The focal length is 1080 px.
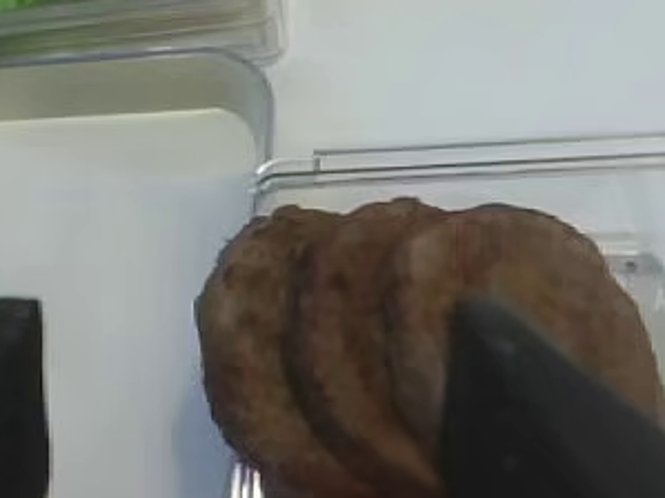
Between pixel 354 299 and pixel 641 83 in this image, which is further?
pixel 641 83

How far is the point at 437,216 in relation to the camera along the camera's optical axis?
31.6 cm

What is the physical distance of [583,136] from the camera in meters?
0.384

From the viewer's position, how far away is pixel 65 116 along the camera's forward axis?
1.346 ft

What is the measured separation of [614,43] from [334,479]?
0.662 feet

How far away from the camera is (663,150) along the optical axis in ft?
1.069

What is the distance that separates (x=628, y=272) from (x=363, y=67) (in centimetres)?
12.2

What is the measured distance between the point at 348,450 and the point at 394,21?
0.627ft

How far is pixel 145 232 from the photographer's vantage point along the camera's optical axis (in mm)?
383

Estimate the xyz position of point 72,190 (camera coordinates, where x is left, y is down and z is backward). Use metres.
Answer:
(0.096, -0.022, -0.395)

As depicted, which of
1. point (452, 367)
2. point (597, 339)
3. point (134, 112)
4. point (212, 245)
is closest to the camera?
point (452, 367)

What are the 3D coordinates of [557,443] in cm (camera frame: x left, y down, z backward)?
(-1.7, 1.5, -8.9)

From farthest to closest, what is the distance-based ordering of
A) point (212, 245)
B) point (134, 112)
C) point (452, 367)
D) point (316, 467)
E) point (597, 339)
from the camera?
point (134, 112), point (212, 245), point (597, 339), point (316, 467), point (452, 367)

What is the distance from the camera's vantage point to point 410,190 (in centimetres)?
33.0

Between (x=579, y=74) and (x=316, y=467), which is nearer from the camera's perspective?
(x=316, y=467)

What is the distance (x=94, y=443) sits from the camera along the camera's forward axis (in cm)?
34.9

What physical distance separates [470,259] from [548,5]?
145 mm

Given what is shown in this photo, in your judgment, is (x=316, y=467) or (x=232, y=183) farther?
(x=232, y=183)

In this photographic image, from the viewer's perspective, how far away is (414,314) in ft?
0.964

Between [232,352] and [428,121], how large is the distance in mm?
142

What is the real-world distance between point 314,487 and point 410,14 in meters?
0.202

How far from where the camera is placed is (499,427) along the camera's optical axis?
10.2cm

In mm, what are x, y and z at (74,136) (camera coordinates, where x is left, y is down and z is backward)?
(98, -43, -406)
